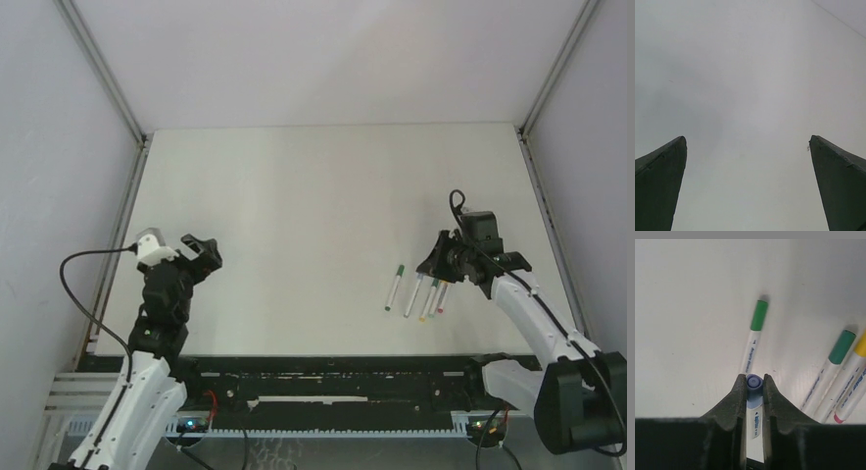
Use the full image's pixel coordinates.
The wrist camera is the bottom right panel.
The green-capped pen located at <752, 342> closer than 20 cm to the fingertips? yes
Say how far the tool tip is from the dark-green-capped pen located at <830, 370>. 8.1 cm
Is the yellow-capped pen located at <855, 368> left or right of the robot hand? right
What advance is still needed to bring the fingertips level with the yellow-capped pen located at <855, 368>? 2.3 cm
